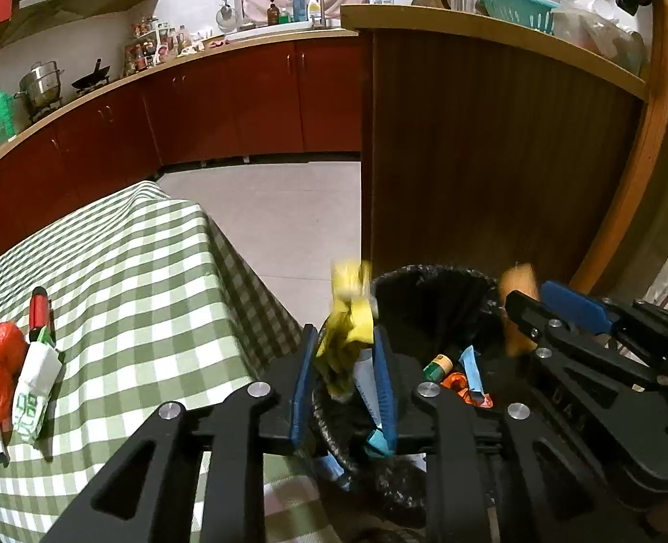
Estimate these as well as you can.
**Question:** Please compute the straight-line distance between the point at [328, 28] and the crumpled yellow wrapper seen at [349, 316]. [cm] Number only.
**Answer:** 202.8

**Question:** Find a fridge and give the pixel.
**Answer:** not in this picture

